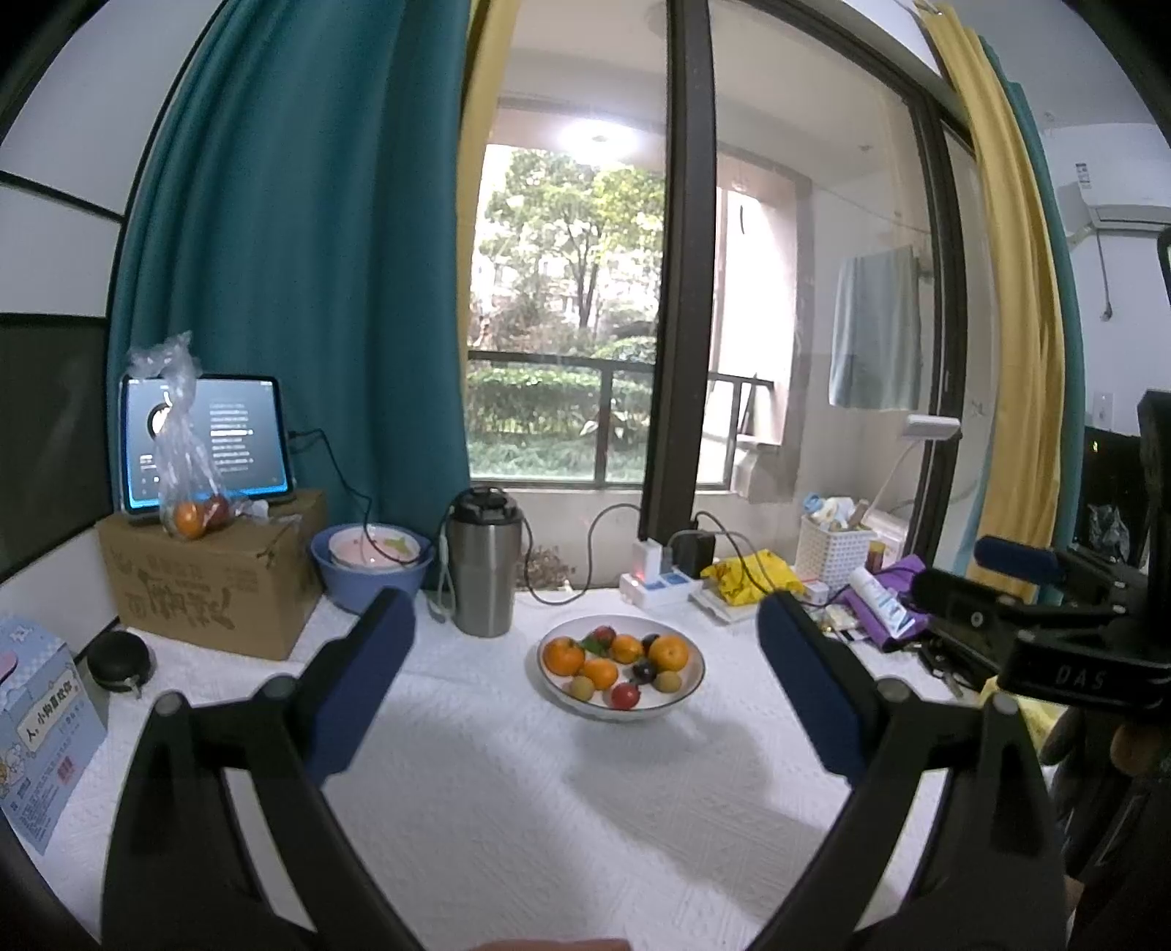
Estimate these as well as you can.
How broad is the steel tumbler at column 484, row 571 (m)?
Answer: About 0.090 m
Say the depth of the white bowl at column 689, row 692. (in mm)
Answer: About 401 mm
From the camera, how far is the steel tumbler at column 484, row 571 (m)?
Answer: About 0.485 m
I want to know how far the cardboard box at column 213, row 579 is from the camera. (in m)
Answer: About 0.328 m
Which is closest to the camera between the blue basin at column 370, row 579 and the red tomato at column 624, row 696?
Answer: The red tomato
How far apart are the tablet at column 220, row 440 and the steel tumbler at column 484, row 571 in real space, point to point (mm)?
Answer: About 372 mm
